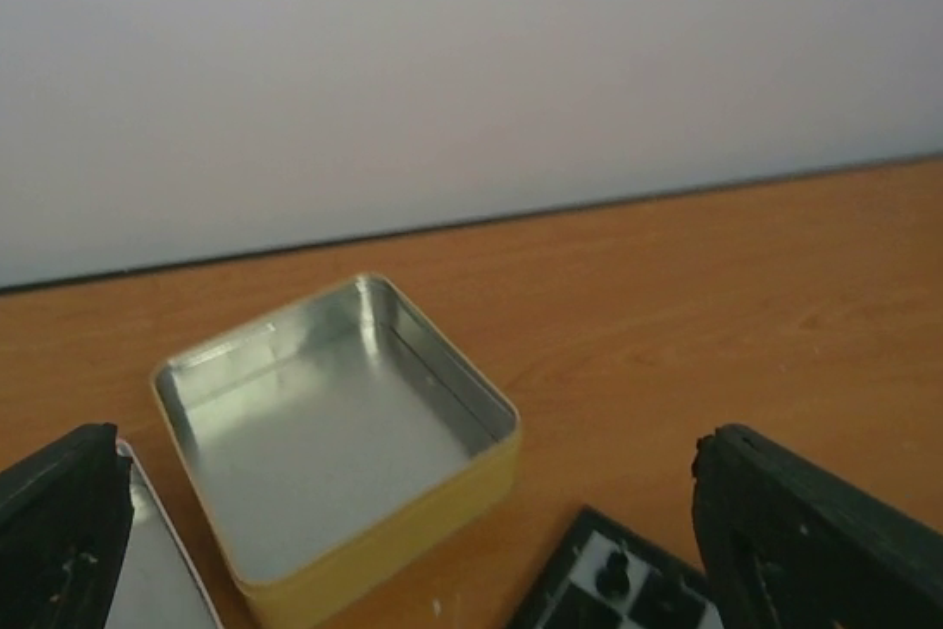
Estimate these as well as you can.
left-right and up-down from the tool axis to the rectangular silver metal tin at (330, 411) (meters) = 0.057 left / 0.251 down
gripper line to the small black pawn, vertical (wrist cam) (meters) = 0.248 down
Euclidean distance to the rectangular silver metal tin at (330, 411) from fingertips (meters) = 0.402
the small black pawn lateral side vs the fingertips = right
